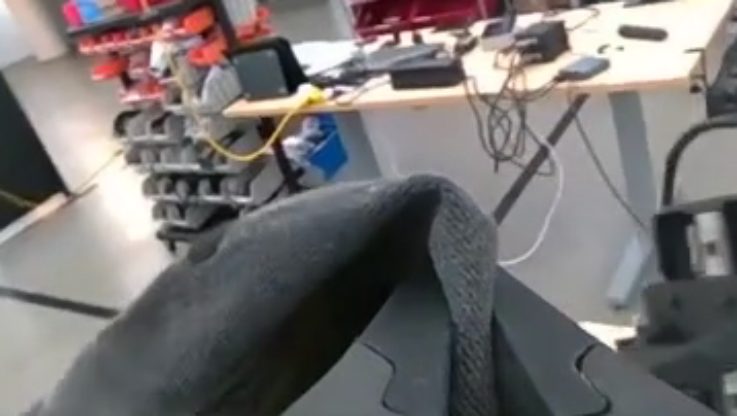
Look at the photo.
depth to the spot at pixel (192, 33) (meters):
2.75
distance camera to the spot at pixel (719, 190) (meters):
2.54
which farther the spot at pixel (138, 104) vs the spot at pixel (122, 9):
spot at pixel (138, 104)
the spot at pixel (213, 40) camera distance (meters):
2.82
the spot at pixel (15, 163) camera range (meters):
4.76
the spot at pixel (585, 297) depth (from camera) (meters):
2.23
